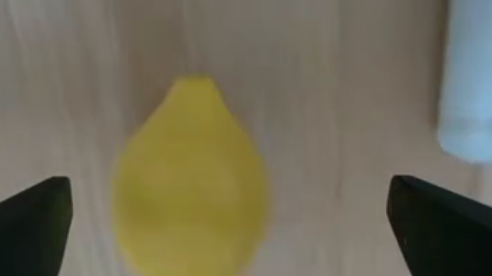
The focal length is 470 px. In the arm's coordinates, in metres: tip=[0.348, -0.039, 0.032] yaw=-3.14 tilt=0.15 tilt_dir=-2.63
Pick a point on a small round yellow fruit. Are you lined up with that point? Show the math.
Small round yellow fruit: at (189, 190)
Spot straight below the gripper: (229, 188)
Gap right in the picture ≈ -0.010 m
Gap up in the picture ≈ 0.000 m
Picture right, in the arm's axes = (cos(yaw), sin(yaw)) = (cos(-3.14), sin(-3.14)) = (-1.000, -0.002)
Picture up, in the arm's axes = (-sin(yaw), cos(yaw)) = (0.002, -1.000)
Move = gap right · picture right + gap up · picture up = -0.010 · (-1.000, -0.002) + 0.000 · (0.002, -1.000) = (0.010, 0.000) m
Goal = tip + move = (0.348, -0.039) + (0.010, 0.000) = (0.358, -0.039) m
Length of the move = √(0.010² + 0.000²) = 0.010 m
Lined up (within 0.02 m)? 0.010 < 0.02, so yes
